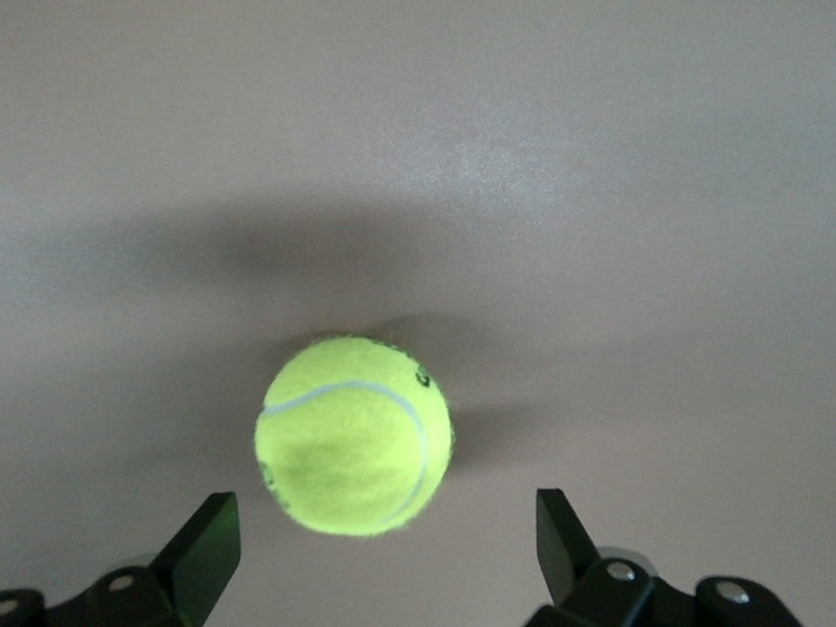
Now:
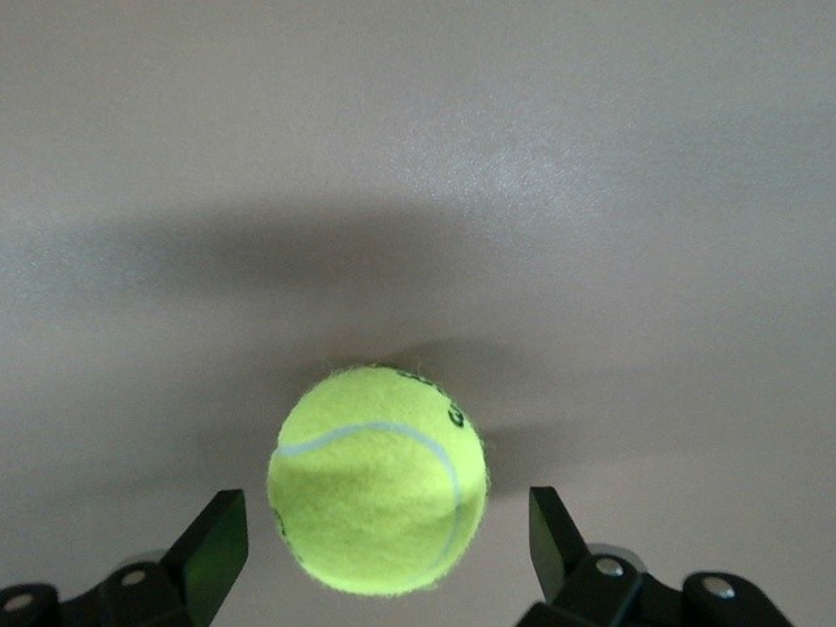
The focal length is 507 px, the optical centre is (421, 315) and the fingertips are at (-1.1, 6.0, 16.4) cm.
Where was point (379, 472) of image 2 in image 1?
[354, 423]
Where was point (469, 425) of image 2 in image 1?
[435, 386]
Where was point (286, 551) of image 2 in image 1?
[273, 500]
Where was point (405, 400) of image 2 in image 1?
[377, 363]
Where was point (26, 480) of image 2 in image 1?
[28, 451]
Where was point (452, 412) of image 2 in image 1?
[419, 374]
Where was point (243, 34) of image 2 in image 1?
[227, 35]
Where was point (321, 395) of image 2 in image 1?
[303, 360]
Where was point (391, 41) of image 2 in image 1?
[362, 41]
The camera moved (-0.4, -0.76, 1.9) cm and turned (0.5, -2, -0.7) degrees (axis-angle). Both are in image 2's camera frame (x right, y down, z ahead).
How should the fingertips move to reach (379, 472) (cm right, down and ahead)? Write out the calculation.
In image 1: (354, 423)
Lens distortion: small
Corrected for the turn = (354, 423) rotated by (-0.5, 2, 0.7) degrees = (370, 426)
Parallax in y = 426 − 472 = -46 px
Pixels from centre = 426 − 315 = 111 px
Depth = (focal length × move down − pixels from centre × move ahead) / parallax = (507 × (-0.76) − 111 × 1.9) / (-46) = (-385.32 − 210.9) / (-46) = -596.22 / (-46) = 13.0 cm
Right of the camera = (x − centre x) × depth / focal length = (379 − 421) × 13.0 / 507 = -1.1 cm
Down from the camera = (y − centre y) × depth / focal length = (472 − 315) × 13.0 / 507 = 4.0 cm
From the fingertips = (right, down, depth) − fingertips = (-1.1, 4.0, 13.0) − (-1.1, 6.0, 16.4) = (0.0, -2.0, -3.4) cm
Between the fingers? no
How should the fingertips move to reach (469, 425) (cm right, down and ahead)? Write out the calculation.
In image 1: (435, 386)
Lens distortion: small
Corrected for the turn = (435, 386) rotated by (-0.5, 2, 0.7) degrees = (452, 391)
Parallax in y = 391 − 425 = -34 px
Pixels from centre = 391 − 315 = 76 px
Depth = (focal length × move down − pixels from centre × move ahead) / parallax = (507 × (-0.76) − 76 × 1.9) / (-34) = (-385.32 − 144.4) / (-34) = -529.72 / (-34) = 15.6 cm
Right of the camera = (x − centre x) × depth / focal length = (469 − 421) × 15.6 / 507 = 1.5 cm
Down from the camera = (y − centre y) × depth / focal length = (425 − 315) × 15.6 / 507 = 3.4 cm
From the fingertips = (right, down, depth) − fingertips = (1.5, 3.4, 15.6) − (-1.1, 6.0, 16.4) = (2.6, -2.6, -0.8) cm
Between the fingers? no
